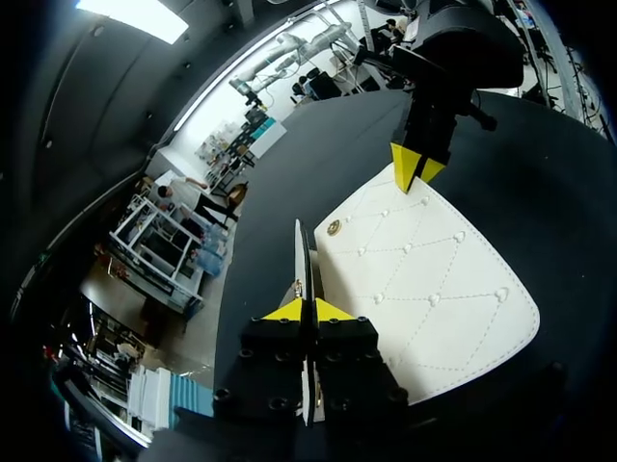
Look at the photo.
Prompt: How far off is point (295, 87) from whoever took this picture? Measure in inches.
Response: 181.4 in

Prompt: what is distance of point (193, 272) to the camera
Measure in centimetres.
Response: 340.4 cm

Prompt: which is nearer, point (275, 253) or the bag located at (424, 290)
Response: the bag located at (424, 290)

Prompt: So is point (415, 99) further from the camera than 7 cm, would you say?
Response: yes

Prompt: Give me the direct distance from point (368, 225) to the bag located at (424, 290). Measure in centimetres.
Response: 8.3 cm

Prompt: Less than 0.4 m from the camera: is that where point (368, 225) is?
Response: yes

